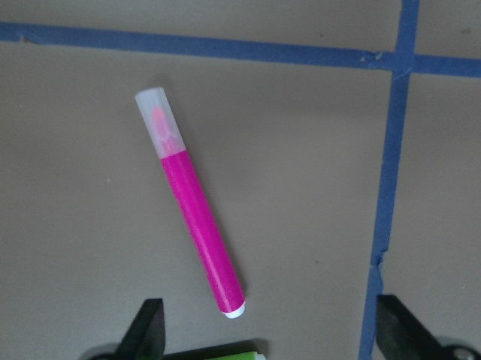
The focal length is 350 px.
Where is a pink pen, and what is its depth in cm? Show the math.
Position in the image: (152, 103)
Endpoints: (147, 89), (237, 316)
Apparent span = √((237 − 147)² + (316 − 89)²) = 244 px
Physical span ≈ 13.3 cm
Depth = focal length × physical span / apparent span = 350 × 13.3 / 244 = 19.1 cm
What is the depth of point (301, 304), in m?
0.207
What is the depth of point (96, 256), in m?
0.202
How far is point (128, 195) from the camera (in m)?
0.198
